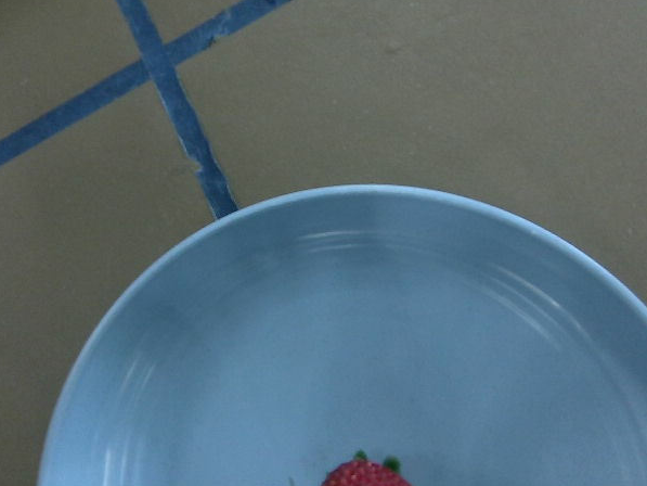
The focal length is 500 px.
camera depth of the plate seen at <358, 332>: 16 cm.
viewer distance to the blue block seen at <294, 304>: Can't see any blue block.
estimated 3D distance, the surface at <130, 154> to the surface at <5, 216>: 6 cm.
